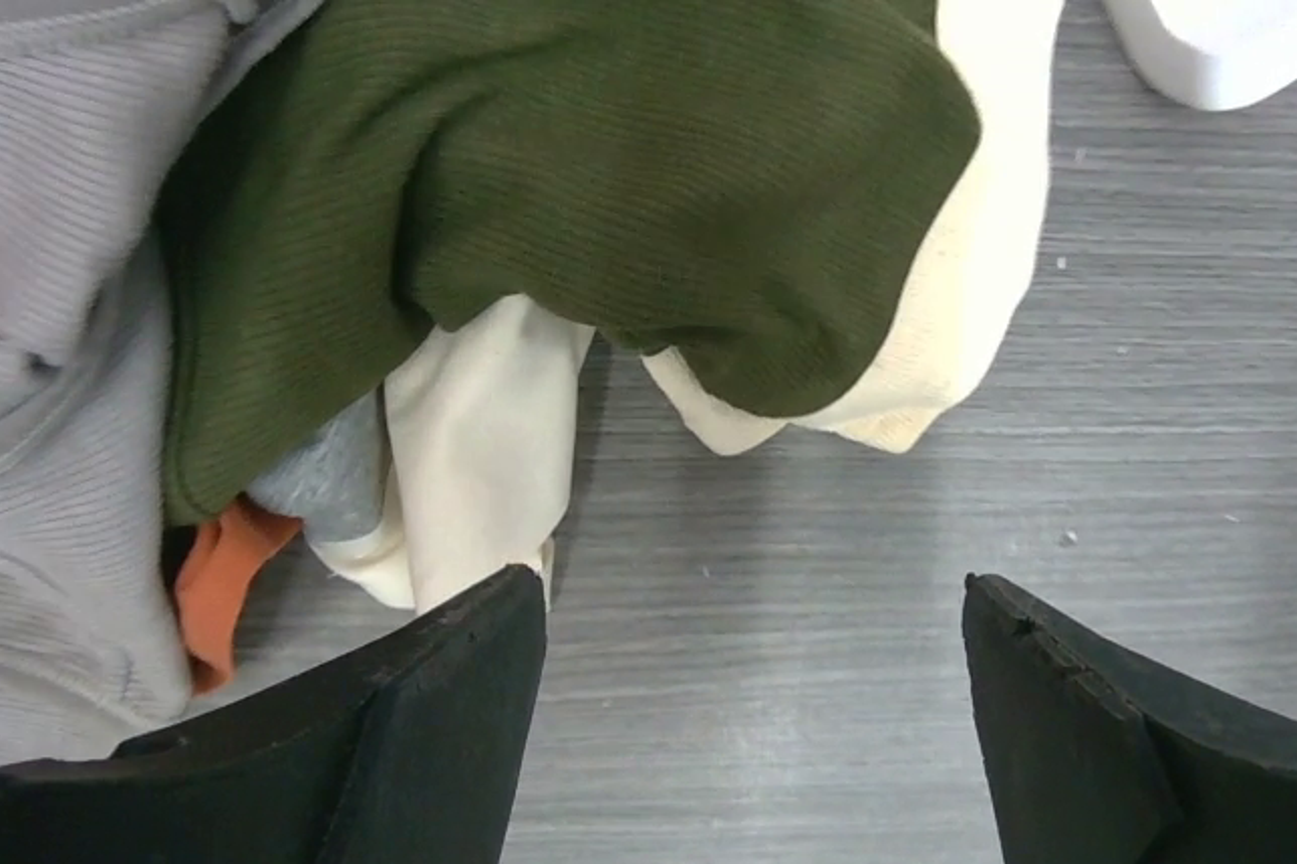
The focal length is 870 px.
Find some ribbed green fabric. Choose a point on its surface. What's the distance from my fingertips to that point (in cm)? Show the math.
Where the fingertips would meet: at (750, 593), depth ≈ 14.9 cm
Ribbed green fabric: at (667, 162), depth ≈ 15.5 cm
Forward = object depth - fingertip depth = 15.5 - 14.9 = 0.6 cm
Right of the fingertips ≈ -1.5 cm
Down from the fingertips ≈ -7.6 cm
Total distance = sqrt(forward^2 + right^2 + down^2) = sqrt(0.6^2 + (-1.5)^2 + (-7.6)^2) = 7.8 cm
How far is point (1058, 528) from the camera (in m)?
0.227
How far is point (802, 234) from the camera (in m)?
0.175
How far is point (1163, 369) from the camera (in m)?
0.225
